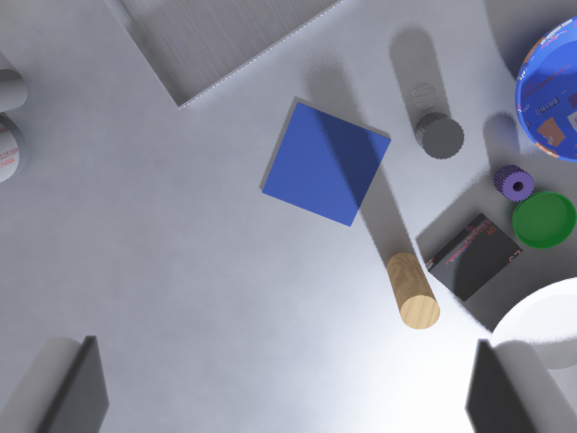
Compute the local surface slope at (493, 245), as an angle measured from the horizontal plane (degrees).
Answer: 0 degrees
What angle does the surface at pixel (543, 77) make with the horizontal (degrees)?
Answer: 0 degrees
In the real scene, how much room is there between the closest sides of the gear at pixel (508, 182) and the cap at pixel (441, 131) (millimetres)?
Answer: 48 mm
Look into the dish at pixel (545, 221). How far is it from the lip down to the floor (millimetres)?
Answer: 10 mm
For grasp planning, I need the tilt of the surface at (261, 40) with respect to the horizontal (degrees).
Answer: 0 degrees
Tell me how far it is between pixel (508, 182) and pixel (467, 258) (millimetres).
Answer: 75 mm
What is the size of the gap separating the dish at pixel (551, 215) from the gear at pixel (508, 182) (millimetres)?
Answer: 6 mm
